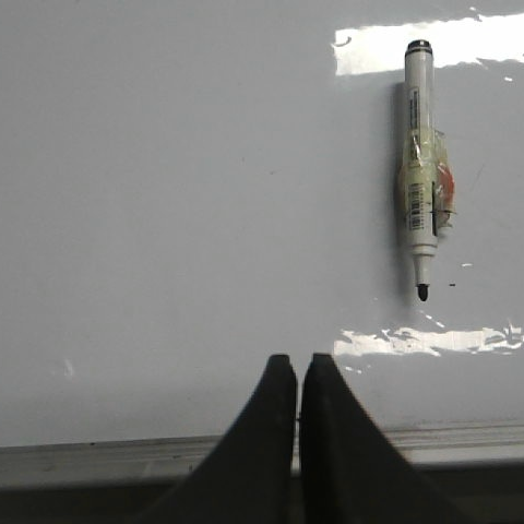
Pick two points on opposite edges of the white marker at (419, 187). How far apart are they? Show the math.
Physical size ≈ 13.4 cm
Endpoints: (419, 40), (419, 297)
Size in pixels = 297 - 40 = 257 px
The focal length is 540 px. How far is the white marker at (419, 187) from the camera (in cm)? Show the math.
Depth = focal length × physical size / size in pixels = 540 × 13.4 / 257 = 28.2 cm
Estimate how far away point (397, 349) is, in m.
0.276
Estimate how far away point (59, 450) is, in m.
0.267
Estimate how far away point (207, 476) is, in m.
0.071
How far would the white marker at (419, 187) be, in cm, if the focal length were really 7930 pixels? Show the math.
Depth = focal length × physical size / size in pixels = 7930 × 13.4 / 257 = 413.5 cm
